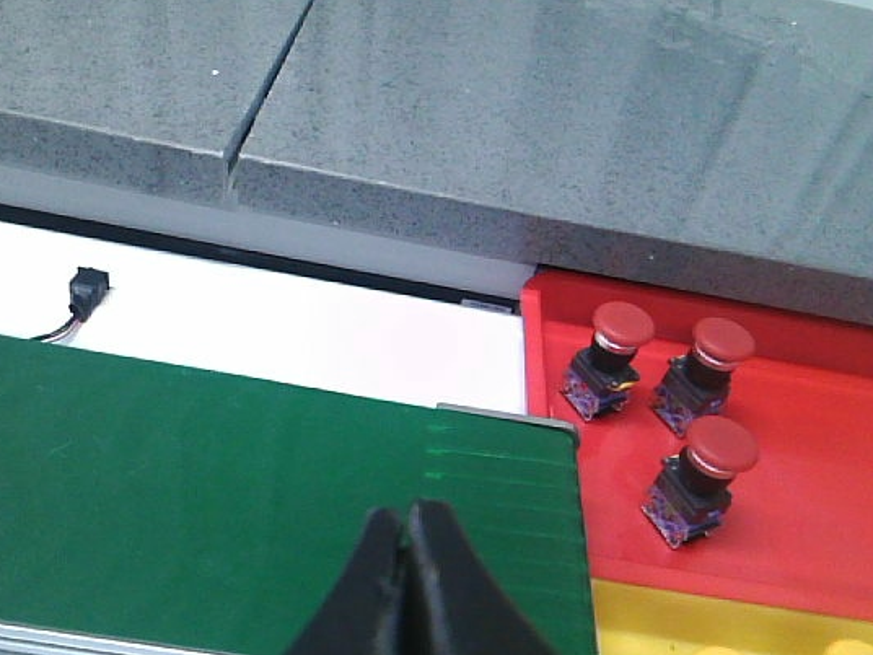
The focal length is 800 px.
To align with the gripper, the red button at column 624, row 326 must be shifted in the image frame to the left.
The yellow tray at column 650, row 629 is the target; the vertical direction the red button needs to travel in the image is down.
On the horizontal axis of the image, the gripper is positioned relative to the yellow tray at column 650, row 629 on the left.
